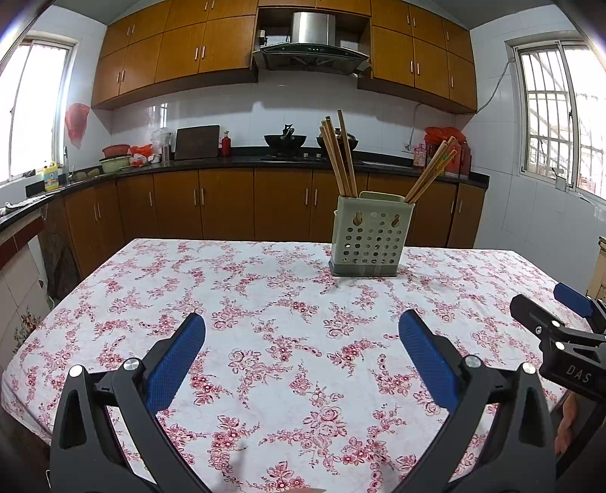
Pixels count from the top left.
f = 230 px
**Question:** I want to know how far the flowered table at <265, 303> is from the camera. Use m. Round it. Answer in JSON.
**Answer:** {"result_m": 0.3}

**Question:** Find the distance between point <216, 72> and the camera. Use m. Round it. Answer in JSON.
**Answer:** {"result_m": 1.3}

**Question:** How far does the camera sit from point <149, 173> (m)? Round it. Answer in JSON.
**Answer:** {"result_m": 1.3}

**Question:** Please determine whether the pale green perforated utensil holder at <369, 237> is closer to the camera than the dark kitchen counter at <242, 159>. Answer in JSON.
**Answer:** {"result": true}

**Question:** what depth is point <253, 119> at
Use m. Round it. Answer in JSON.
**Answer:** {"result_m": 1.7}

**Question:** Quick one: depth of point <291, 216> (m)? Round it. Answer in JSON.
**Answer:** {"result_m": 1.5}

**Question:** Let me know the depth of point <331, 362>. Use m. Round it. Answer in JSON.
**Answer:** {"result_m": 0.2}

